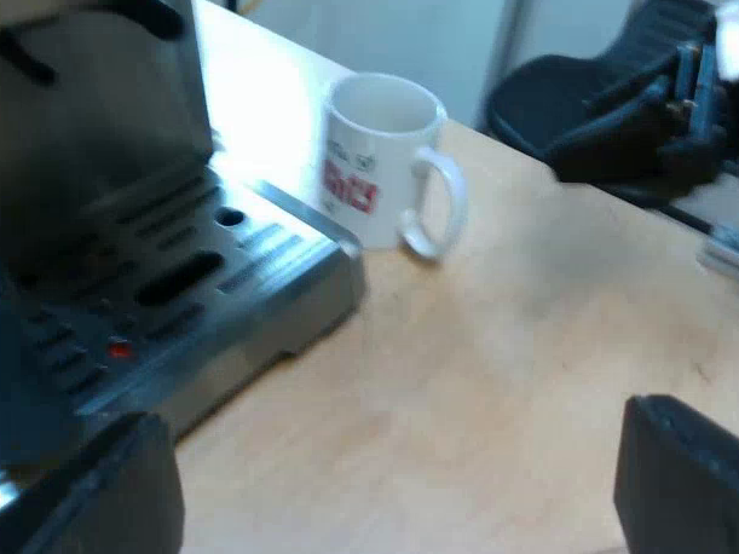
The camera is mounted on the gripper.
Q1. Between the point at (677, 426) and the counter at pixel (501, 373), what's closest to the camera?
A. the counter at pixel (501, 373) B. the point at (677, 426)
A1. B

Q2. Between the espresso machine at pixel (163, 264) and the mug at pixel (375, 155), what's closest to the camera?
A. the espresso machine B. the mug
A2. A

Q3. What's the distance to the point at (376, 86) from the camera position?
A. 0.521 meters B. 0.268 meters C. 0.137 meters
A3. A

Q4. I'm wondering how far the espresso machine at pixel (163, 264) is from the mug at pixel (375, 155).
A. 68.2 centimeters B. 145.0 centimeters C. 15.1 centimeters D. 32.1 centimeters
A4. C

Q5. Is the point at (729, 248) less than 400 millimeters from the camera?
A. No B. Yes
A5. A

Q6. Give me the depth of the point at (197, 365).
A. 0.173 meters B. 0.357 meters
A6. B

